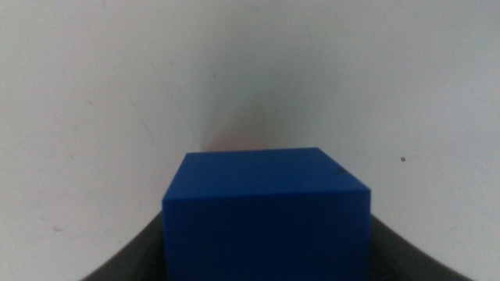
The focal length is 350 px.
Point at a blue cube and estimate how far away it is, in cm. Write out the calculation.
Position in the image: (266, 204)
Edge pixels: (162, 214), (370, 214)
Size in pixels = 370 - 162 = 208 px
Actual size ≈ 5.7 cm
Depth = focal length × actual size / size in pixels = 350 × 5.7 / 208 = 9.6 cm
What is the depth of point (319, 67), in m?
0.250
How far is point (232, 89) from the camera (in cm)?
24.3
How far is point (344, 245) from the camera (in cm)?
10.6
